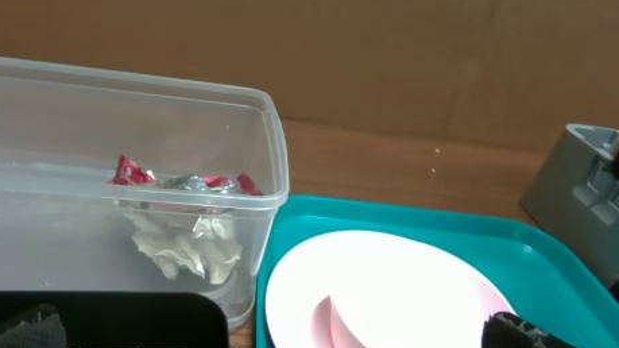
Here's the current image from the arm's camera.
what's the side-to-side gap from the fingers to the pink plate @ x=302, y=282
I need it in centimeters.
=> Right: 2.0 centimeters
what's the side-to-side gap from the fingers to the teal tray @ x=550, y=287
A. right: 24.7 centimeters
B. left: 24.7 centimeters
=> A
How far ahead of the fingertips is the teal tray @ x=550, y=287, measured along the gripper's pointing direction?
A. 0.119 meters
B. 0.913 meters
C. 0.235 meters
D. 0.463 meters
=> C
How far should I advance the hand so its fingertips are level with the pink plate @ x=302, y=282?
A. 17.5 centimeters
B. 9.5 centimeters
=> A
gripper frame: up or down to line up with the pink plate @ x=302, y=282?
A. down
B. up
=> A
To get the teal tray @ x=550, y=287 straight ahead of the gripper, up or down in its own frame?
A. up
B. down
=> B
